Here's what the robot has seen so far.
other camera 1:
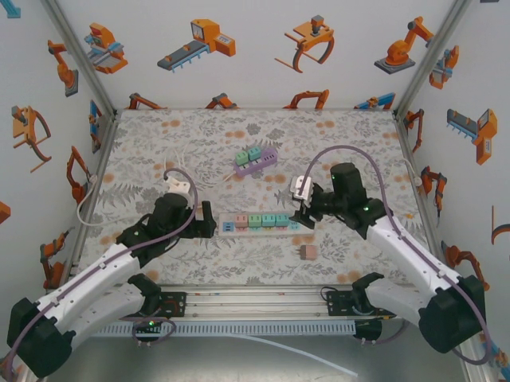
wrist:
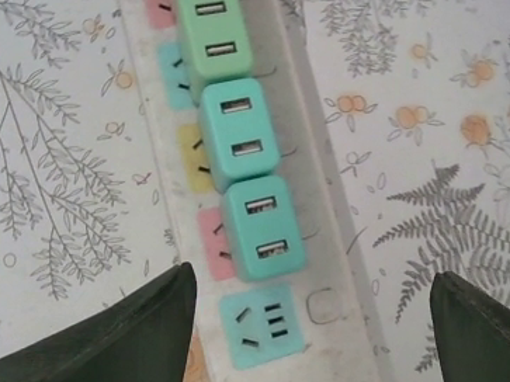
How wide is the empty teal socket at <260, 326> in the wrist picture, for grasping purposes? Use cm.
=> I'd estimate 3.4 cm.
